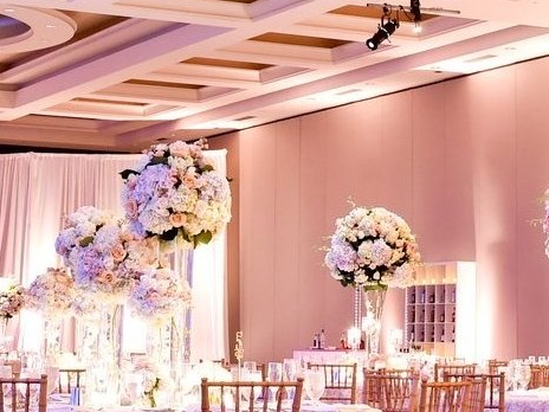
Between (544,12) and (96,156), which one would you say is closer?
(544,12)

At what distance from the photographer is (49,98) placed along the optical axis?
53.1ft

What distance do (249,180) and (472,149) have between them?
4475 mm

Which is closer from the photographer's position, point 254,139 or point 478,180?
point 478,180

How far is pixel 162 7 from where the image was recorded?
11977 mm

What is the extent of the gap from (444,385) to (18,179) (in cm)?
1304

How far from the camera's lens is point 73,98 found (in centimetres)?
1696

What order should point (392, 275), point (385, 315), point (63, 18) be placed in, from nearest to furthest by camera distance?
point (392, 275) < point (63, 18) < point (385, 315)

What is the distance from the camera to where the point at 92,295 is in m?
5.97

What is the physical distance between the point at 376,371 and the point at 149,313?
7.76 feet

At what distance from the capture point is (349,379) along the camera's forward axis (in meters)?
9.74

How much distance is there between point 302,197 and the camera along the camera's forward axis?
58.4ft

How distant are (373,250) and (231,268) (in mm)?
8910

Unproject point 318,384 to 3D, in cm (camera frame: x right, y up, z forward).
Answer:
(16, -65, 553)

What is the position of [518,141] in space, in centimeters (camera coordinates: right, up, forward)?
(232, 61, 1440)

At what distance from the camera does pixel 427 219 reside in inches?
613

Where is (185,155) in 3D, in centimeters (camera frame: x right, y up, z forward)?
(-36, 20, 608)

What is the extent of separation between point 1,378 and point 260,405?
1.06 meters

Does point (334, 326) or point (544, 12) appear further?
point (334, 326)

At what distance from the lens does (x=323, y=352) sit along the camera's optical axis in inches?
593

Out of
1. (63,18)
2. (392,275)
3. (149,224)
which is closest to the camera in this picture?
(149,224)

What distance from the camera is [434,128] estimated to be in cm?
1552

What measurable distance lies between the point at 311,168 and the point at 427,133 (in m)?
2.29
